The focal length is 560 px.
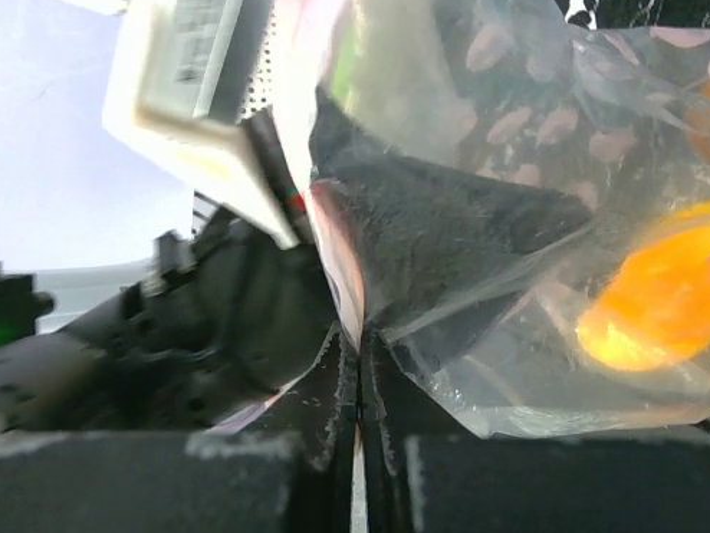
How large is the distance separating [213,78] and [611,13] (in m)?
0.315

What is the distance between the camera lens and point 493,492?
0.036 metres

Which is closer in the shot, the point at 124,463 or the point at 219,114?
the point at 124,463

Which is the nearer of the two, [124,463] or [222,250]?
[124,463]

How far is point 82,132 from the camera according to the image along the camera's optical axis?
752 mm

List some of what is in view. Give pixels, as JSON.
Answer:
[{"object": "bag", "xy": [519, 200]}]

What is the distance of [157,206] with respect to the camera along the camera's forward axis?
0.846 m

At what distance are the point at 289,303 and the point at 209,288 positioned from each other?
28mm

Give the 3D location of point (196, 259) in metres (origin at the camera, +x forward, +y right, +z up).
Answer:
(0.193, -0.054, 0.002)

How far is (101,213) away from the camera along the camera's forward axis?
80.1 centimetres

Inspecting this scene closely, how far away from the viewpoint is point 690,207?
0.890 feet

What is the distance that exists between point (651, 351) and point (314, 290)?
0.183m

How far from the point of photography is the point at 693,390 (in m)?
0.283

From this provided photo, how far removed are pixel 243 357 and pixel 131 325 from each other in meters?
0.039

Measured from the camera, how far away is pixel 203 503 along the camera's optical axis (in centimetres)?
3.6

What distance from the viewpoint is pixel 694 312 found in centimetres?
27.2

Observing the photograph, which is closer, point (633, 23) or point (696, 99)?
point (696, 99)

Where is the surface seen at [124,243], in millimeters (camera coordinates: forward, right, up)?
(835, -340, 34)
